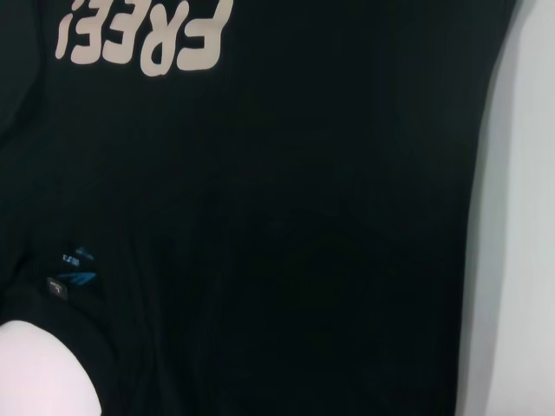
Input: Pixel (451, 89) is how far from pixel (466, 148)?
Options: 2.8 cm | 0.7 cm | 1.3 cm | 5.8 cm
Output: 2.8 cm
Input: Find the depth of pixel (466, 148).
Options: 21.9 cm | 9.5 cm | 14.4 cm
Output: 21.9 cm
Input: checking depth order, pixel (198, 37) or pixel (477, 399) nearer the camera?
Options: pixel (477, 399) | pixel (198, 37)
Output: pixel (477, 399)
Input: What's the camera depth reading for pixel (212, 47)?
Options: 31.5 cm | 17.4 cm
Output: 31.5 cm
Input: How far from the camera would you say pixel (199, 34) is?
Options: 60.0 cm | 32.3 cm | 207.9 cm | 111.7 cm
Output: 32.3 cm
Input: Can you measure pixel (177, 393) to pixel (477, 399)?
Options: 9.9 cm | 15.5 cm
Output: 15.5 cm
Input: Figure out whether pixel (451, 89) or pixel (177, 393) is nearer the camera.
Options: pixel (451, 89) | pixel (177, 393)
Output: pixel (451, 89)
Input: Estimate, in the real 3D scene, the distance from pixel (212, 47) to pixel (199, 34).
Output: 1.5 cm
